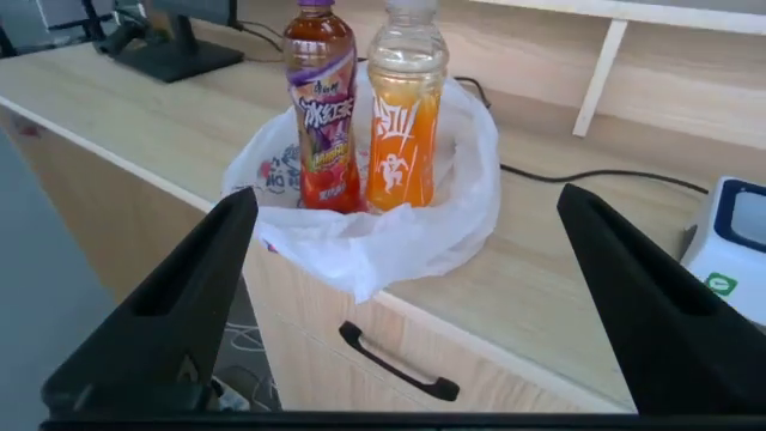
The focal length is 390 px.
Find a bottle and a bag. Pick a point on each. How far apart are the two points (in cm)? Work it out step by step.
Bottle: at (408, 55), depth ≈ 29.2 cm
Bag: at (363, 250), depth ≈ 28.2 cm
Gap in the image plane ≈ 14.8 cm
Depth gap = 29.2 - 28.2 = 1.0 cm
Straight-line distance = √(gap in the image plane² + depth gap²) = √(14.8² + 1.0²) = 14.8 cm
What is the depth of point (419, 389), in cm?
36.5
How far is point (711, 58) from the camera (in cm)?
50.5
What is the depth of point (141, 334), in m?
0.069
